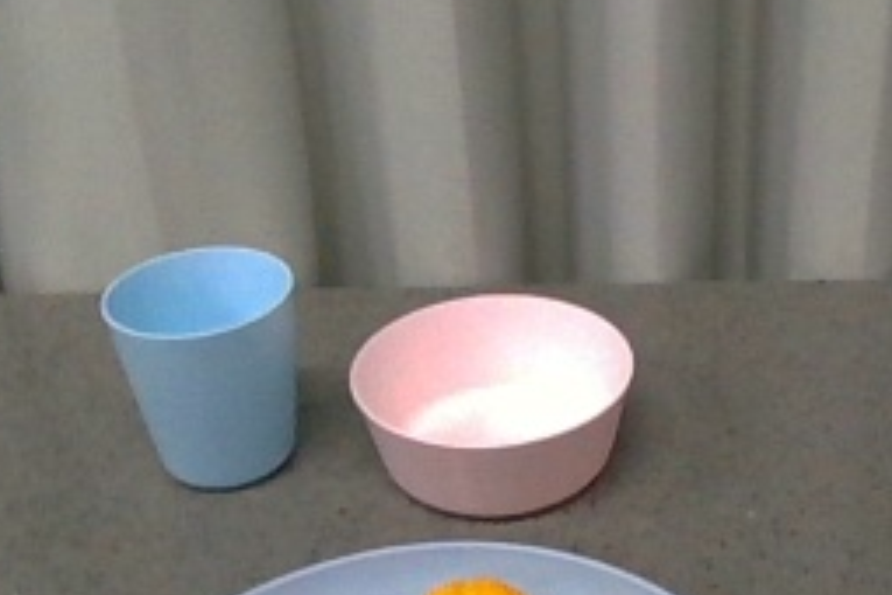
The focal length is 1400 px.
Exceeds 0.092 meters in width: the cup @ (204,379)? Return a boolean. Answer: False
Length of the cup @ (204,379) (longest side)? A rough figure will do. Answer: Estimated 0.10 meters.
Which is further off, the bowl @ (491,397) or the cup @ (204,379)? Answer: Looks like the bowl.
